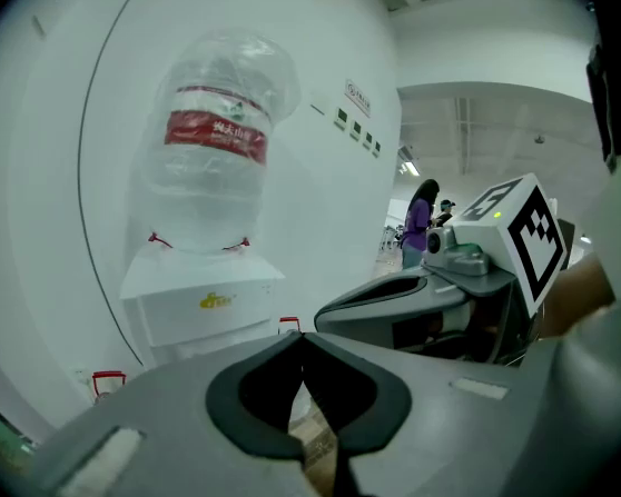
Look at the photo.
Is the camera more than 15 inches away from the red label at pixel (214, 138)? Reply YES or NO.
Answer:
NO
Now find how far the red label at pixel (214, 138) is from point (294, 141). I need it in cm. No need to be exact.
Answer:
45 centimetres
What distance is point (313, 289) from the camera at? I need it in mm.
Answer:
889 millimetres
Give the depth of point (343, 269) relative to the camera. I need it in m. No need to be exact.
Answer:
1.06 metres
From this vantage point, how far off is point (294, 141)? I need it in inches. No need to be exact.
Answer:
23 inches
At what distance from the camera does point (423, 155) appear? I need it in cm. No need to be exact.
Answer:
396 centimetres
